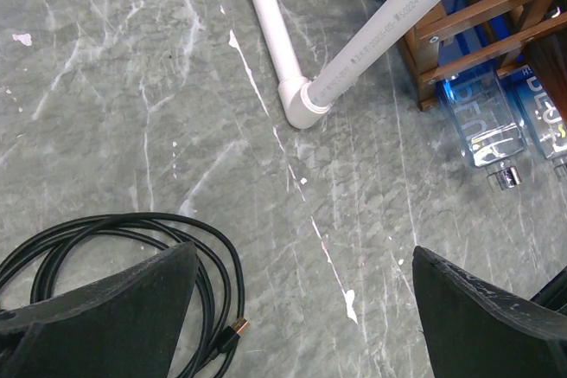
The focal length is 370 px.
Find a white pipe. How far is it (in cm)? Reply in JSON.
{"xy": [341, 73], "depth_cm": 31.2}
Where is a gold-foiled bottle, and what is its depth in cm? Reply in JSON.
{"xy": [555, 52], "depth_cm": 41.3}
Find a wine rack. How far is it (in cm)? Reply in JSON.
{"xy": [440, 25], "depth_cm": 28.4}
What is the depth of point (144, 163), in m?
0.31
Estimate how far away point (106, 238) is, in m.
0.28
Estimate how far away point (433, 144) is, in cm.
49.7
